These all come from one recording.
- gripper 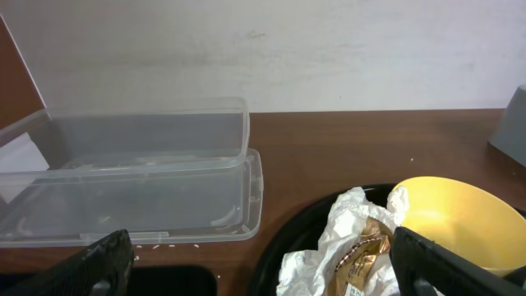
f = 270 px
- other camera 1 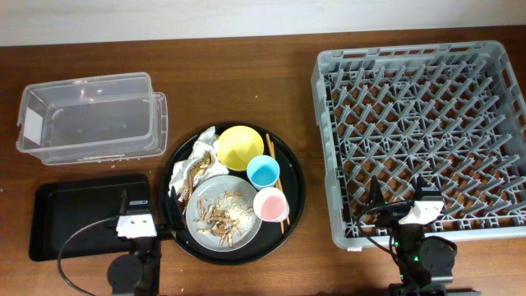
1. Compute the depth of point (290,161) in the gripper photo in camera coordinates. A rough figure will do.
Point (290,161) in the gripper photo sits about 45 cm away.
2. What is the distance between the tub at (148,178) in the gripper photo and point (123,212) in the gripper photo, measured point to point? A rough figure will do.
Close to 7 cm.
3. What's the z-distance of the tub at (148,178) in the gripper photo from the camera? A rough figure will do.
26 cm or so.
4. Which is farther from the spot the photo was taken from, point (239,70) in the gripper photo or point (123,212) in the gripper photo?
Point (239,70) in the gripper photo is more distant.
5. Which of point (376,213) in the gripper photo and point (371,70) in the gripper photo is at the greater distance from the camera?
That's point (371,70) in the gripper photo.
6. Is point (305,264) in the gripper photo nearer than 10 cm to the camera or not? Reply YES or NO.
NO
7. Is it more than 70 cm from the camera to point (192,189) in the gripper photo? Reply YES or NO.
NO
